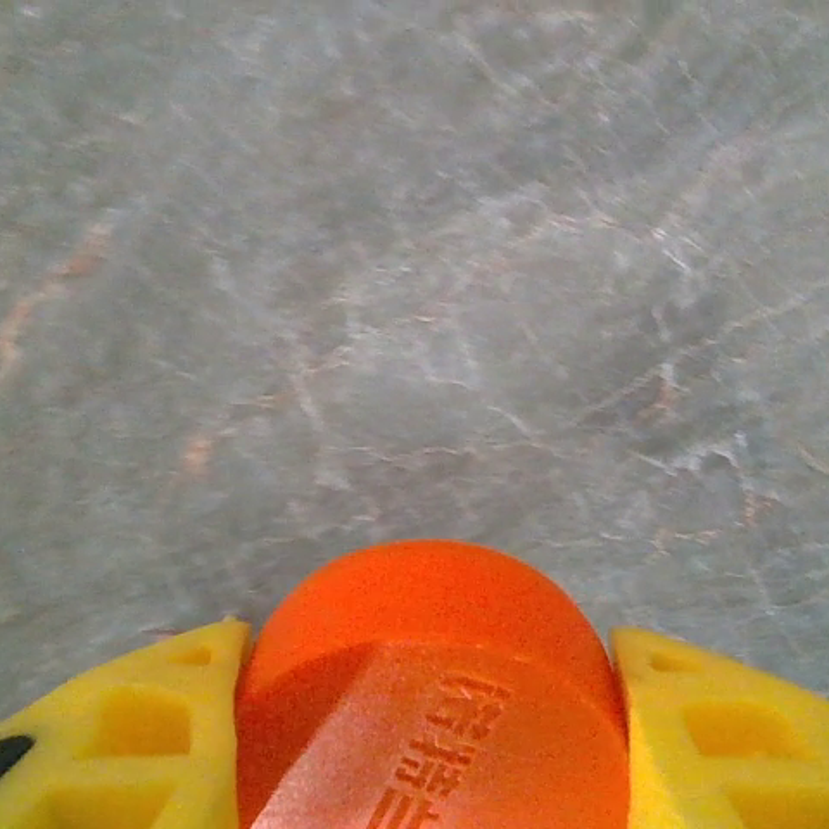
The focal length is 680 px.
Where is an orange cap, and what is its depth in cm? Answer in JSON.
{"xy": [425, 689], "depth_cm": 7.0}
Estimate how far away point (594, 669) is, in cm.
7.6
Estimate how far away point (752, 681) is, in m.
0.074
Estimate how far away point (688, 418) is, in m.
0.225
